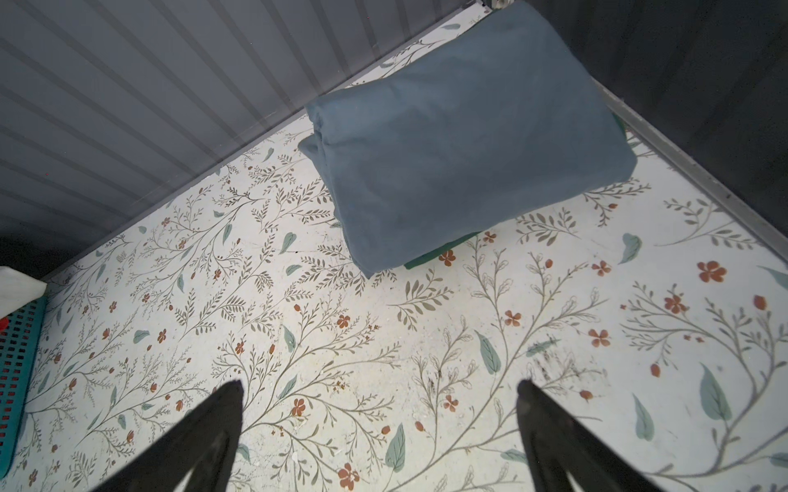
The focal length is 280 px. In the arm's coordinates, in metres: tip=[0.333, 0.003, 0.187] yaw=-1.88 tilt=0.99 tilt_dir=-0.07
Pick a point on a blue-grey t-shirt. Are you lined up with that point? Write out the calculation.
Blue-grey t-shirt: pixel (461, 140)
Going straight down, the gripper lands at: (445, 393)
Offset right in the picture ≈ 0.046 m
Offset up in the picture ≈ 0.196 m
Picture right, in the arm's axes = (cos(yaw), sin(yaw)) = (cos(-1.88), sin(-1.88)) = (-0.304, -0.953)
Picture up, in the arm's axes = (-sin(yaw), cos(yaw)) = (0.953, -0.304)
Move = offset right × picture right + offset up × picture up = 0.046 × (-0.304, -0.953) + 0.196 × (0.953, -0.304) = (0.173, -0.103) m
Goal = tip + move = (0.333, 0.003) + (0.173, -0.103) = (0.506, -0.100) m
Distance to move = √(0.173² + (-0.103)²) = 0.201 m
Lined up (within 0.02 m)? 0.201 ≥ 0.02, so no
